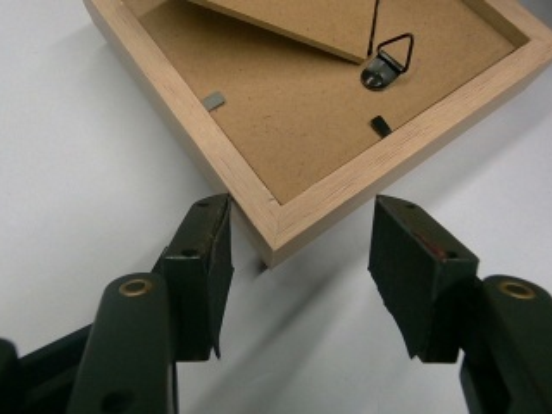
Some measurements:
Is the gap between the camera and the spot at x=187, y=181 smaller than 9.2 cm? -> No.
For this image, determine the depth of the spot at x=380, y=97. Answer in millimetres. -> Around 119 mm.
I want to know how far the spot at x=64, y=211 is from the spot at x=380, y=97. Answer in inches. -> Around 4.3 in.
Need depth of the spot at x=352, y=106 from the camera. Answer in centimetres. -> Around 11.7 cm.
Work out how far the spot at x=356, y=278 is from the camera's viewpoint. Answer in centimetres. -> Around 12.1 cm.
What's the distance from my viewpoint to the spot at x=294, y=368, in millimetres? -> Around 109 mm.
